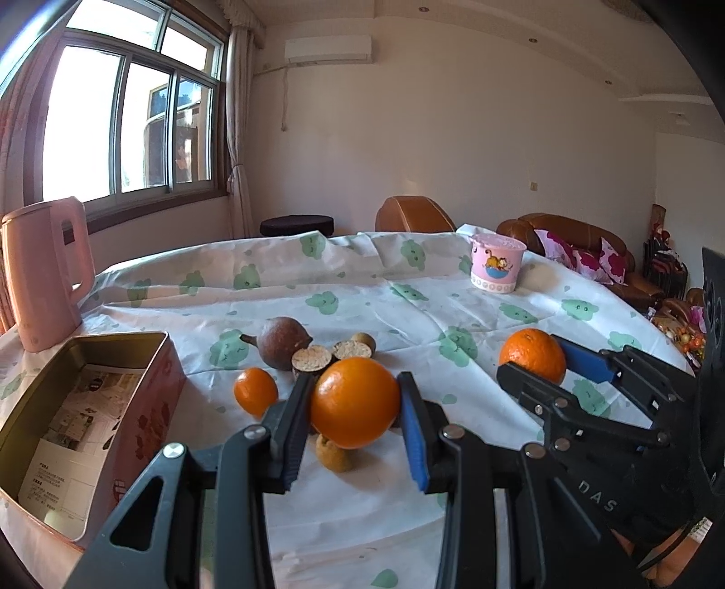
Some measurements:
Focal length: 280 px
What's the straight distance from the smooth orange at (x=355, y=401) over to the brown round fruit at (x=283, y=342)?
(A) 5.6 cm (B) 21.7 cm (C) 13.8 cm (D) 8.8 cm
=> C
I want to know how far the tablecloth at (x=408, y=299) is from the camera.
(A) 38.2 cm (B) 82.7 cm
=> A
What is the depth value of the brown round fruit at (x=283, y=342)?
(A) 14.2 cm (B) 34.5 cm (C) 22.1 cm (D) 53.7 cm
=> C
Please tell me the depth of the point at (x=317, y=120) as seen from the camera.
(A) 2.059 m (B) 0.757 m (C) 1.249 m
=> A
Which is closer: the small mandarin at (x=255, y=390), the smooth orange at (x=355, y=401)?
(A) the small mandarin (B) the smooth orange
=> B
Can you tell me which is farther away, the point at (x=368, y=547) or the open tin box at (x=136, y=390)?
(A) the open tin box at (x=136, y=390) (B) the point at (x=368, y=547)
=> A
